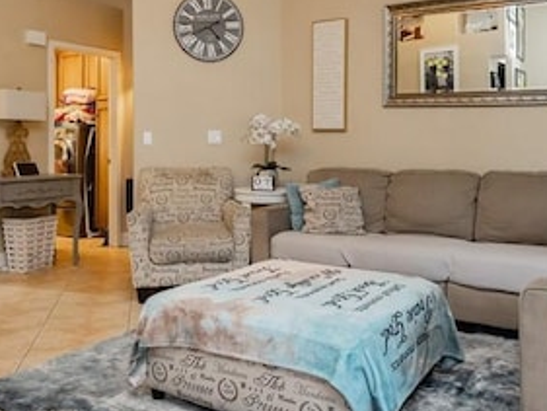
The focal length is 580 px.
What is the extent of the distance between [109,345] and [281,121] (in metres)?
2.06

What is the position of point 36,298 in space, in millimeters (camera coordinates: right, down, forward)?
(-1684, 649, 4159)

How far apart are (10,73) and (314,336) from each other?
4223mm

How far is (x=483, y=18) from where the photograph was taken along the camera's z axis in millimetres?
3922

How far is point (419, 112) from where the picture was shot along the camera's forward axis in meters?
4.21

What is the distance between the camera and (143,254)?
395 cm

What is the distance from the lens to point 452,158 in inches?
163

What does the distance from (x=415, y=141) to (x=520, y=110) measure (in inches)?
29.1

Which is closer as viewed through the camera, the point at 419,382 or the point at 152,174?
the point at 419,382

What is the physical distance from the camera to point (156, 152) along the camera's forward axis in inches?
182

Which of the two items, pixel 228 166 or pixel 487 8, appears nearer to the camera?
pixel 487 8

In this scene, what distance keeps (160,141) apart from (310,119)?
4.00 feet

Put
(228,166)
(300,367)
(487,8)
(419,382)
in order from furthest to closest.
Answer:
(228,166), (487,8), (419,382), (300,367)

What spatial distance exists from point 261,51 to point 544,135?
2200 millimetres

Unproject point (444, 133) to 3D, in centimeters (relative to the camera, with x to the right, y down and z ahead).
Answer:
(122, -53, 414)

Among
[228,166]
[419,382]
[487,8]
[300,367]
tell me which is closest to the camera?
[300,367]

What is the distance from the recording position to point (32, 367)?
288 cm

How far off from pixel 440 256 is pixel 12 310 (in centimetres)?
275

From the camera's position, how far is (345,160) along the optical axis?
4.54 metres

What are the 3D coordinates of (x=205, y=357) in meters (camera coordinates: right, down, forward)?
(-0.27, 0.58, 2.32)

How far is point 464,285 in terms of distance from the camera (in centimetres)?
330

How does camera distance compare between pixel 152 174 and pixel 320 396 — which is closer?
pixel 320 396

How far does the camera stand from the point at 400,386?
2.24m
